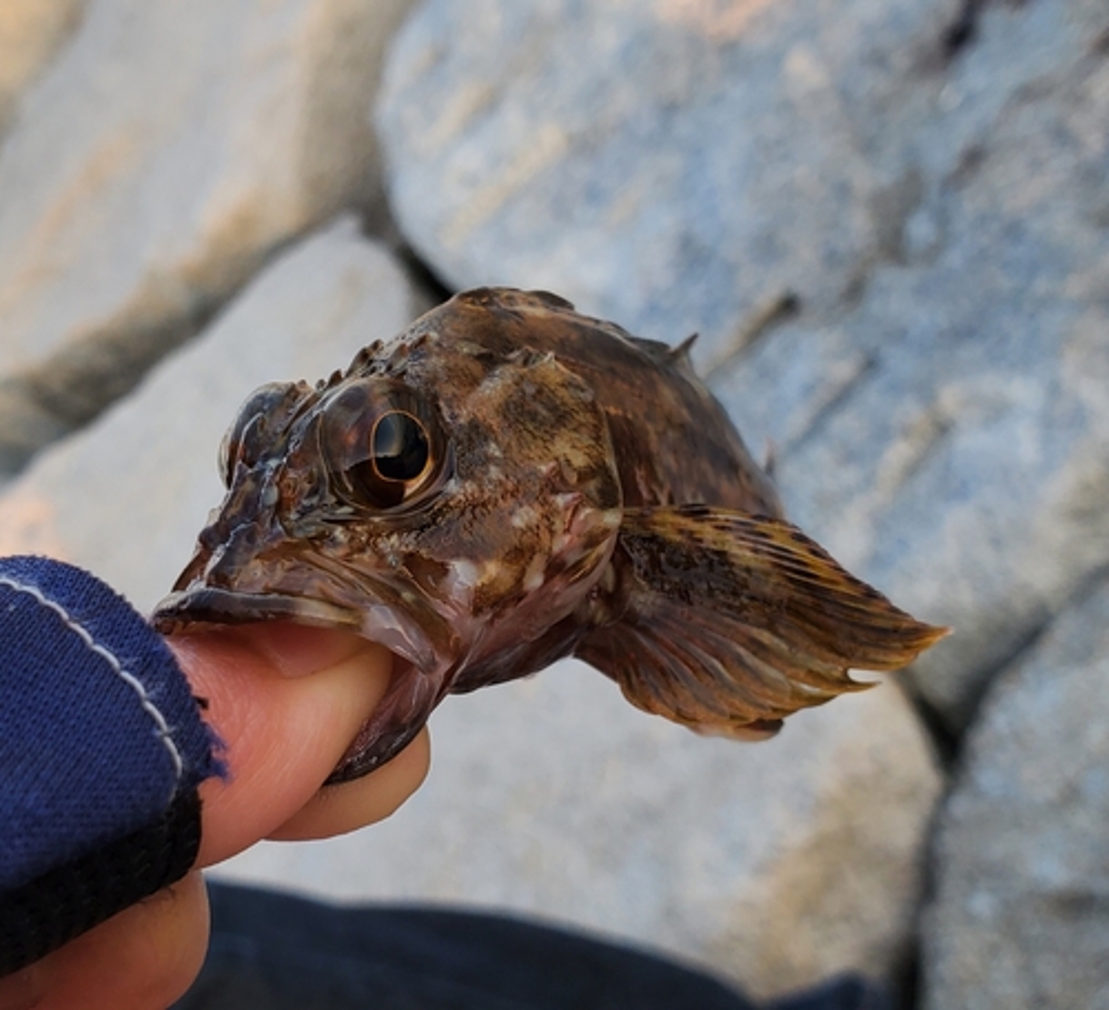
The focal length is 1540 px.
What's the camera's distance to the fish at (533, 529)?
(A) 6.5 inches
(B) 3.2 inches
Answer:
(A) 6.5 inches
